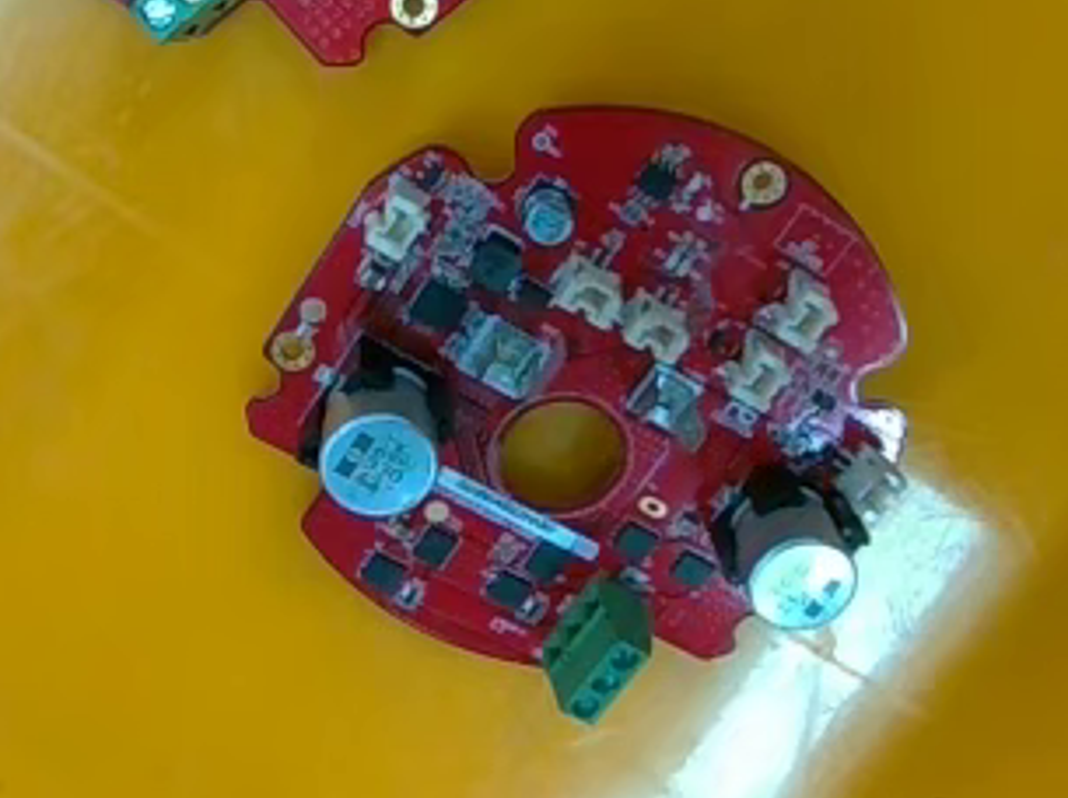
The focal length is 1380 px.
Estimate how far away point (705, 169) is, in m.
0.190
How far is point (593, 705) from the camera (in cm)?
20.5
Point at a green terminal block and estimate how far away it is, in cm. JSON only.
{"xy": [597, 642], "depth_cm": 20.2}
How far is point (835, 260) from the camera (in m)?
0.196
